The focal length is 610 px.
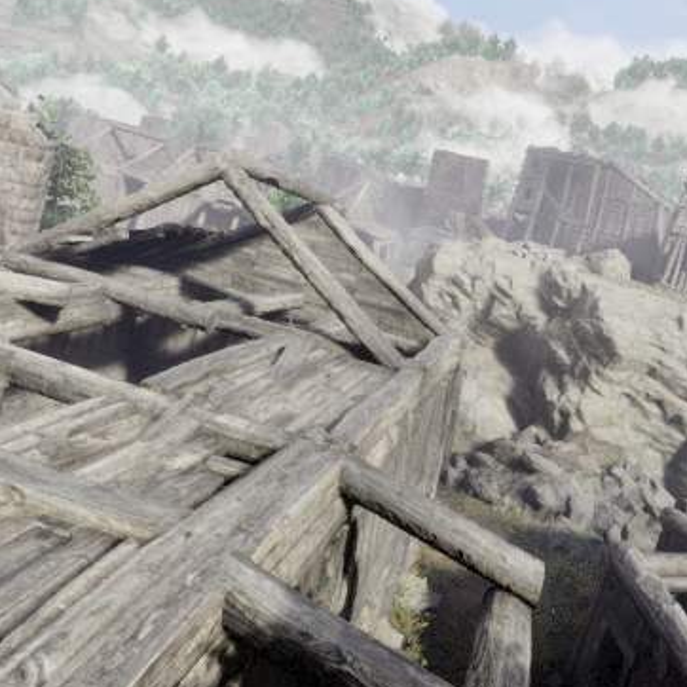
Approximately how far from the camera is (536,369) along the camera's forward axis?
910 inches

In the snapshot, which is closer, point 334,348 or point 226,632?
point 226,632

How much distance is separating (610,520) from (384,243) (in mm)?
27842

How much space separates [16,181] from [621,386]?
18920mm

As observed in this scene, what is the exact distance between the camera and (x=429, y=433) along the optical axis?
14080mm

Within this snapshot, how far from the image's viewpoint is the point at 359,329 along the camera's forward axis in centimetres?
1151

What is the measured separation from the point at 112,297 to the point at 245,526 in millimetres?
8802

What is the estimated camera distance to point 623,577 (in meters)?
9.98

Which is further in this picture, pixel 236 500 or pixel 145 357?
pixel 145 357

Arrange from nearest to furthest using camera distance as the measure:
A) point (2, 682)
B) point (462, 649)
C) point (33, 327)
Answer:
point (2, 682), point (33, 327), point (462, 649)

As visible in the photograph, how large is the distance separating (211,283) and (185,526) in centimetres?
1169

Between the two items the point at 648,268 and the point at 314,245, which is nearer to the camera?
the point at 314,245

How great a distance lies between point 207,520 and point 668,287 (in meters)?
27.8

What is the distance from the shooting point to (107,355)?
17902mm

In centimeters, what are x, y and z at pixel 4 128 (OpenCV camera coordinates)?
(-787, -516, 1476)

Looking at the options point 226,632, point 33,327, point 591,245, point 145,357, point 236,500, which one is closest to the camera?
point 226,632

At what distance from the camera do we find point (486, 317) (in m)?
24.7

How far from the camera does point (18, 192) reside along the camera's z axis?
1509 centimetres

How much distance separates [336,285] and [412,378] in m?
2.33

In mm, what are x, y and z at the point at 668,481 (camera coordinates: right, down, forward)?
(10705, 4431, 19658)

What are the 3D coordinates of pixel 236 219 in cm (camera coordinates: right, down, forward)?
(-677, -825, 3972)

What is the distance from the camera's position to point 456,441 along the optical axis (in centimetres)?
2014

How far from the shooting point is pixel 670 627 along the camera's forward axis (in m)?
8.58
